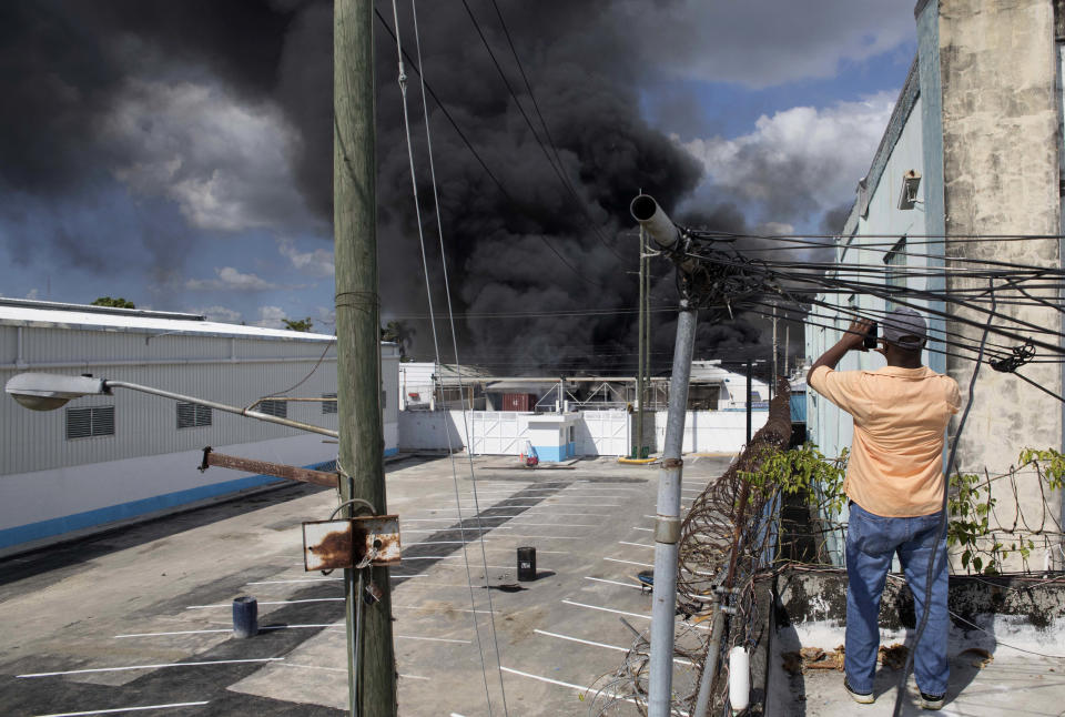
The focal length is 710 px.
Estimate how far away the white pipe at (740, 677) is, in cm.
254.9
